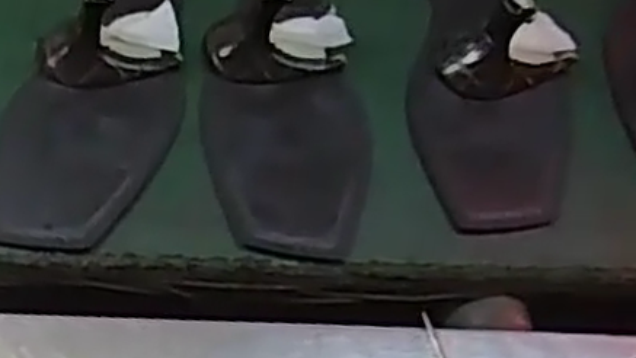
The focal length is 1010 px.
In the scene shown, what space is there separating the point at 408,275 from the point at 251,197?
86mm

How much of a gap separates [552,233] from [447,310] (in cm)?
7.5

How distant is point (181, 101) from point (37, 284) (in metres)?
0.13

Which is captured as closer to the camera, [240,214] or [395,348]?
[395,348]

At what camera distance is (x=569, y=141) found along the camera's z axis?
1.798 feet

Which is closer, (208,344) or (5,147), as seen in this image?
(208,344)

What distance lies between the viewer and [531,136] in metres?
0.55

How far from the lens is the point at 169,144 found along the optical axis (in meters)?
0.51

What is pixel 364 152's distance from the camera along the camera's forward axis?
528mm

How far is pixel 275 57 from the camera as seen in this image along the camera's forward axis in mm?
544

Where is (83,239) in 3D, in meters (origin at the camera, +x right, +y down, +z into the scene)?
(-0.113, 0.029, 0.479)

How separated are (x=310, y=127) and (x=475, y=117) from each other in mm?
91

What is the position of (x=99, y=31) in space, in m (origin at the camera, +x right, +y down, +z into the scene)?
(-0.115, -0.078, 0.525)

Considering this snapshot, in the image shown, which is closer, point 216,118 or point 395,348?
point 395,348

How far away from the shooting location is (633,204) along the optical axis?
0.54 metres

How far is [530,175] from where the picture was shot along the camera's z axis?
1.738 feet

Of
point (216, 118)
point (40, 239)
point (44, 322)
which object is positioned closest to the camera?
point (44, 322)

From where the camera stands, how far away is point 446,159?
533 millimetres

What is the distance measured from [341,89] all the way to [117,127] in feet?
0.40

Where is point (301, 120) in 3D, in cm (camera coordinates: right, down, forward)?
(-0.9, -3.1, 53.4)

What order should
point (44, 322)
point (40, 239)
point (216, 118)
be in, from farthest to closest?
point (216, 118) → point (40, 239) → point (44, 322)

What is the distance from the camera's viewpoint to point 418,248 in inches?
19.75
